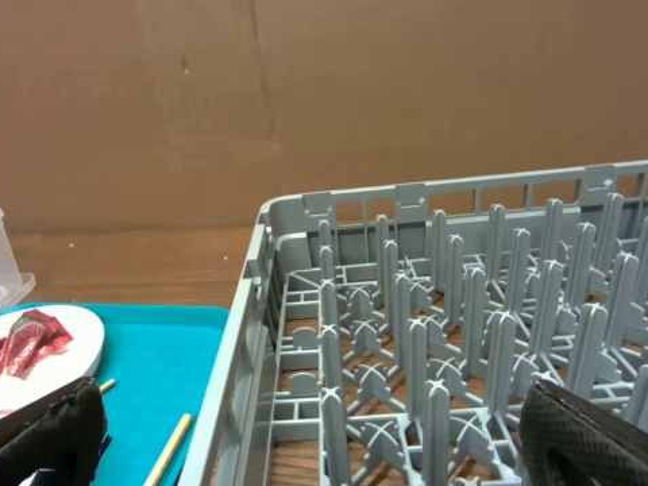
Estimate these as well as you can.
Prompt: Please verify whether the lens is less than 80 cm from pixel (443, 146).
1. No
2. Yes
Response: 2

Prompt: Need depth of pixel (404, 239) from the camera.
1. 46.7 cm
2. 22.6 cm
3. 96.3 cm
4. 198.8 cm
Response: 1

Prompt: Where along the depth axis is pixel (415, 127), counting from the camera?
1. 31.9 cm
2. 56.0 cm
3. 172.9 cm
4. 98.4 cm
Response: 2

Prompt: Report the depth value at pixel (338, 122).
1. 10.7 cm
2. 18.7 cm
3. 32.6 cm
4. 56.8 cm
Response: 4

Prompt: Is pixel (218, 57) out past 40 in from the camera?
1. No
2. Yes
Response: 1

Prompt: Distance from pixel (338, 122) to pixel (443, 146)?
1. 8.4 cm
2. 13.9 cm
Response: 2

